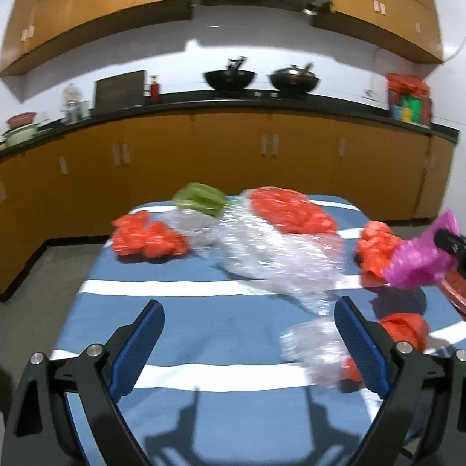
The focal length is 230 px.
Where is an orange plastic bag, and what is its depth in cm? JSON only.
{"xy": [377, 245], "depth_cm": 30.6}
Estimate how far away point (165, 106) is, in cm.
92.4
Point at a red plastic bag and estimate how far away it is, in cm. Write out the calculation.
Location: (289, 211)
Opposite edges: (251, 205), (333, 219)
Apparent span = √((333 - 251)² + (219 - 205)²) = 83 px
Real span ≈ 12.4 cm
Depth = focal length × real span / apparent span = 230 × 12.4 / 83 = 34.4 cm
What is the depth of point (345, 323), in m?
0.09
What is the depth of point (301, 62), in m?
1.31
